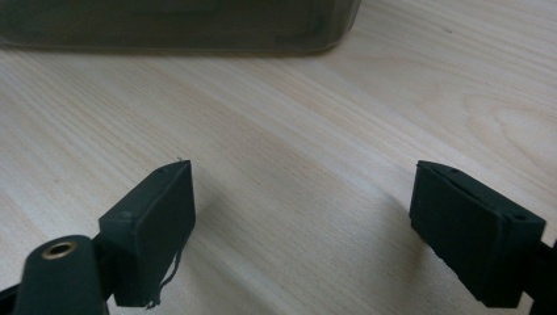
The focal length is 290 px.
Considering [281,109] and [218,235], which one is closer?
[218,235]

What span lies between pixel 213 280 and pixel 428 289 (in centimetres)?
7.0

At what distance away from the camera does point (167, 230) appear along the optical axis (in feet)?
0.23

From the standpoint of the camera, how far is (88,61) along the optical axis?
0.470ft

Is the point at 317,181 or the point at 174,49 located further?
the point at 174,49

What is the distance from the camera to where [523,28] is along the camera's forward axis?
0.506 ft

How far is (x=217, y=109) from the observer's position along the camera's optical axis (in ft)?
0.42

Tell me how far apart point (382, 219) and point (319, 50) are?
0.09 meters

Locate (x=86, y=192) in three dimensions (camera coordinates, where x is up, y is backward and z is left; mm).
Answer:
(-13, -109, 73)

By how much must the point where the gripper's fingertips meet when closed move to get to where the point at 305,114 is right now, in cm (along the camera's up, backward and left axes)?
(2.5, -1.4, -0.3)

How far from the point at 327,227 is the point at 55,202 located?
102 millimetres

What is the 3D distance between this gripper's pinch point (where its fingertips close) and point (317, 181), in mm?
7

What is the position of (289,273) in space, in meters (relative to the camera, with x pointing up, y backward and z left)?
(-0.039, -0.094, -0.004)

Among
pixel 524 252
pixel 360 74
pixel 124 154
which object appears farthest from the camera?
pixel 360 74

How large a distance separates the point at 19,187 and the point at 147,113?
5.5 centimetres

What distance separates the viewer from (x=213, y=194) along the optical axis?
108 millimetres

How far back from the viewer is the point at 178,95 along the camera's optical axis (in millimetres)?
132

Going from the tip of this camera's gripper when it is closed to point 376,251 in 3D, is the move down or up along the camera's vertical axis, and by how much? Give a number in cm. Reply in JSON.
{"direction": "down", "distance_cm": 2.6}

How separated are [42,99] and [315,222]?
0.14 meters

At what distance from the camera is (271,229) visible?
102mm

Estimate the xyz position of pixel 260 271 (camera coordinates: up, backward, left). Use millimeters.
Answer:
(-38, -95, 6)

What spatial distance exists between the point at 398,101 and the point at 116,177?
0.408ft

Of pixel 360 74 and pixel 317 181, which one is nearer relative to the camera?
pixel 317 181

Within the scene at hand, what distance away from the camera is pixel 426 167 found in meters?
0.08

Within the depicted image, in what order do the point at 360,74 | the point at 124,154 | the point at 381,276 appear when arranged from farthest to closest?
the point at 360,74
the point at 124,154
the point at 381,276

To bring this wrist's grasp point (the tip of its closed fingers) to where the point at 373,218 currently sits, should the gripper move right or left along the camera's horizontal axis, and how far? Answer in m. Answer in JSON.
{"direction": "right", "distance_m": 0.026}

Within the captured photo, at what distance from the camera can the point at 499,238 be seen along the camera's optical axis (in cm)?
5.9
